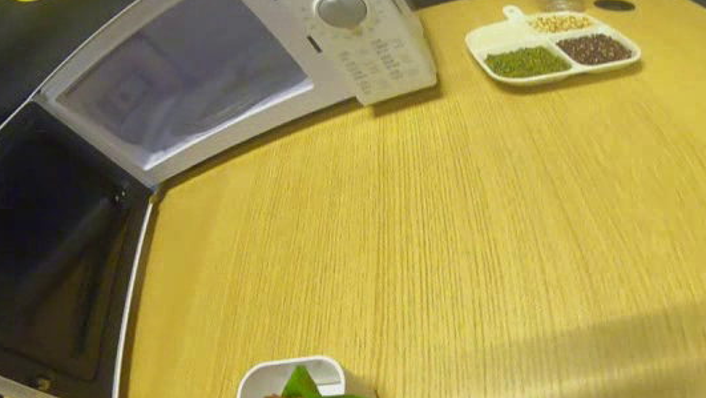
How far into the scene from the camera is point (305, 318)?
29.2 cm

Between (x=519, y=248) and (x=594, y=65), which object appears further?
(x=594, y=65)

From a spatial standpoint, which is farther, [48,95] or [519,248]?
[48,95]

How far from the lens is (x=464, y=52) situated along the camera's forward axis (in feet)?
1.521

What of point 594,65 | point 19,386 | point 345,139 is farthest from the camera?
point 345,139

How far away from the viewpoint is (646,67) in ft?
1.084

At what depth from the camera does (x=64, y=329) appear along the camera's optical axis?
0.310 m

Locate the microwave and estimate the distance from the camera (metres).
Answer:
(334, 12), 0.342 metres

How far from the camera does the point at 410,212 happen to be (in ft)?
1.054

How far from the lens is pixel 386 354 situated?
24.5 centimetres

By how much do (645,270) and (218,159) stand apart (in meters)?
0.475

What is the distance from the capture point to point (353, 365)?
24.9cm

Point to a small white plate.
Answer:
(279,378)

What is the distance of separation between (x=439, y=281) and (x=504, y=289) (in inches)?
1.72

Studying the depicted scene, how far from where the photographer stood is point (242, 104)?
0.468m

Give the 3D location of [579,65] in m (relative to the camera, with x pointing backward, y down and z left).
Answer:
(-0.343, -0.155, -0.203)

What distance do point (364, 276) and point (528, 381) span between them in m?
0.140

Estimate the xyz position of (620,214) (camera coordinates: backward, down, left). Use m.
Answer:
(-0.243, 0.000, -0.174)

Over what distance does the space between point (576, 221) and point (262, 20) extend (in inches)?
13.01

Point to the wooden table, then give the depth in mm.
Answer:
[613, 265], 222 mm
